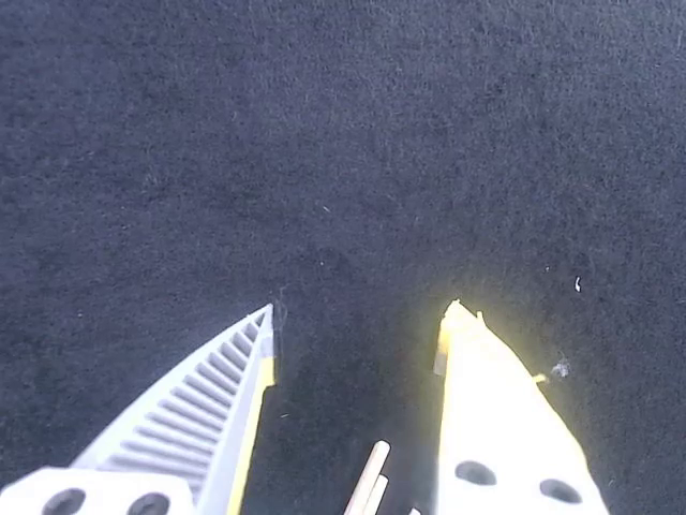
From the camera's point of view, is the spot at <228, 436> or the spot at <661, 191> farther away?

the spot at <661, 191>

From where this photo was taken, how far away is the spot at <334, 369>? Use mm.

170mm

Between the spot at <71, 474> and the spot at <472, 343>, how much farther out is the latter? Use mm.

46mm

